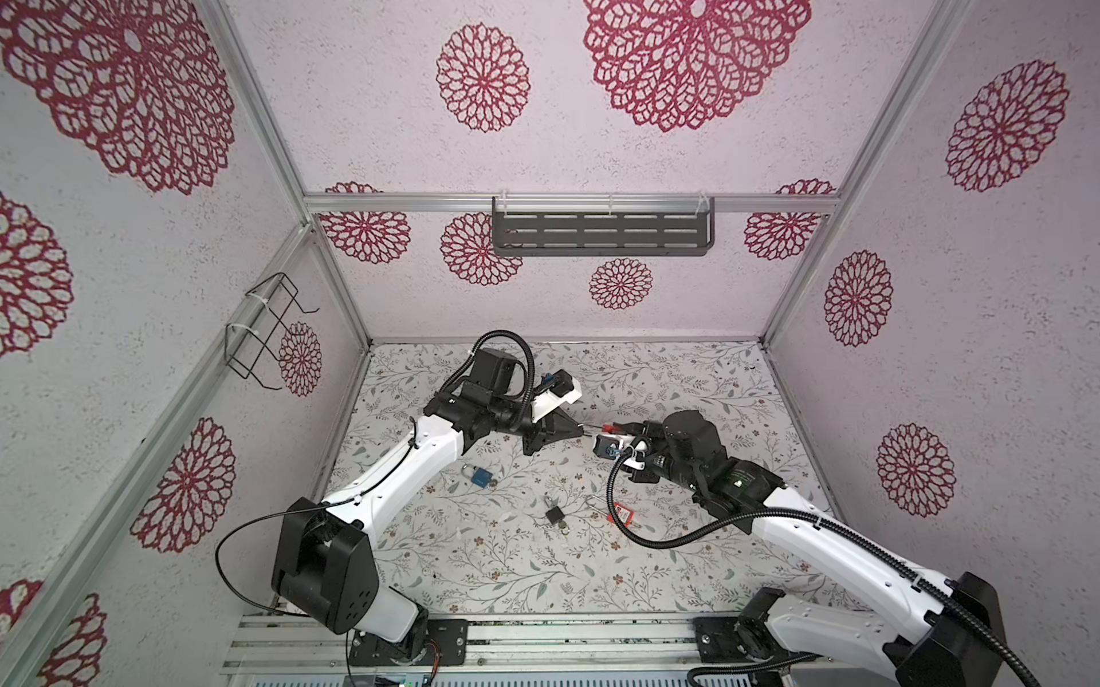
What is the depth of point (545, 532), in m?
0.89
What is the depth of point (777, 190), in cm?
94.5
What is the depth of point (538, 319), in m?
1.24
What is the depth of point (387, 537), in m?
0.88
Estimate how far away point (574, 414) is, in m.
1.07
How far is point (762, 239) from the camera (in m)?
1.04
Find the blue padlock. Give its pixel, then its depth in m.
(482, 477), 0.957 m
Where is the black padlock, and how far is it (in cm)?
(555, 513), 90.7 cm
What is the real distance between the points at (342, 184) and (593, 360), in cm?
73.2
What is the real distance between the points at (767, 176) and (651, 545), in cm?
81.8
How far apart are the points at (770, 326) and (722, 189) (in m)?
0.47
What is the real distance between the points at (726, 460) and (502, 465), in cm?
53.6
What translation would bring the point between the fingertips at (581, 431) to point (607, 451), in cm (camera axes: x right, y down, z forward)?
3.0, 1.7, -10.9
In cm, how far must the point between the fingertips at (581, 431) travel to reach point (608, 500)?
15.2
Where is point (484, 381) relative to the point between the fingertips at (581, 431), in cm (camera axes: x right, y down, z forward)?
-15.2, -8.8, -11.4
